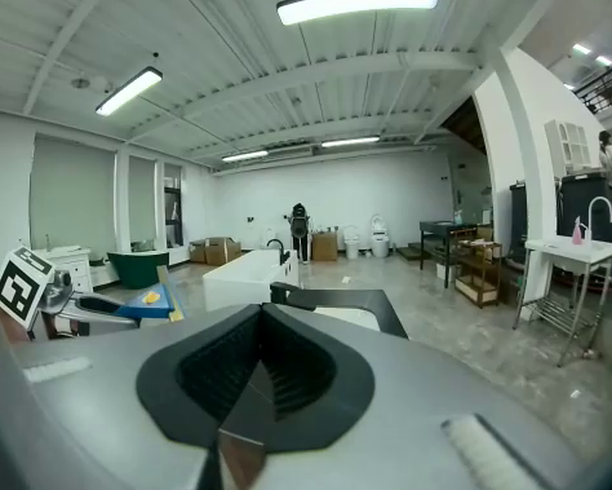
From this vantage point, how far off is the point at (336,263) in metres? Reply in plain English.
Looking through the camera, the point at (336,263) is about 4.64 m away.
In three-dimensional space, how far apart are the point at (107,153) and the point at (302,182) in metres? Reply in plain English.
The point at (107,153) and the point at (302,182) sit about 4.76 m from each other.
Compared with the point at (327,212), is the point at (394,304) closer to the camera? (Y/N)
Y
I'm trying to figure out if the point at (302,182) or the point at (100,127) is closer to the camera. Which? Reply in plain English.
Between the point at (302,182) and the point at (100,127), the one that comes first in depth is the point at (100,127).
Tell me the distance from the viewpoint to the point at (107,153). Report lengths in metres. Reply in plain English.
Measured from the camera, the point at (107,153) is 2.26 m away.
